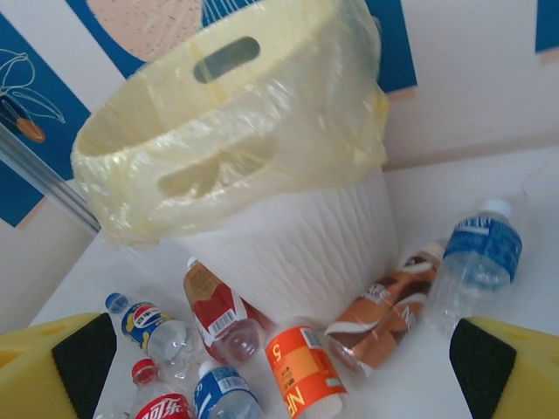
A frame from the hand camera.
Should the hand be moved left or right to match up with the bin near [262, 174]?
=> Left, that's it.
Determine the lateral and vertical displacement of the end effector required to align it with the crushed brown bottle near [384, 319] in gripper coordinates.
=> It's 98 millimeters to the right and 166 millimeters down.
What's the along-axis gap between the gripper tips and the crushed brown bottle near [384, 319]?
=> About 175 millimeters along the axis.
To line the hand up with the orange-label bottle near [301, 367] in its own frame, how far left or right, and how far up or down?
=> Aligning the claw with the orange-label bottle near [301, 367] in the gripper's own frame takes 20 millimeters to the right and 205 millimeters down.
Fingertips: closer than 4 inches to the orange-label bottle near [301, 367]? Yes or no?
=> no
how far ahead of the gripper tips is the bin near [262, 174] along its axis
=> Roughly 146 millimeters ahead of the tips.
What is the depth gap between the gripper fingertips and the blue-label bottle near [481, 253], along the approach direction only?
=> 201 millimeters along the approach axis.
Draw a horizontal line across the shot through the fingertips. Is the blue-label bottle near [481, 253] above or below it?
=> The blue-label bottle near [481, 253] appears above the fingertips in the shot.
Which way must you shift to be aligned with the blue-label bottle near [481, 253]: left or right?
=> Should be right.
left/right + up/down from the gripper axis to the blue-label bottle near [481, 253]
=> Aligning the claw with the blue-label bottle near [481, 253] in the gripper frame takes 188 millimeters to the right and 109 millimeters down.
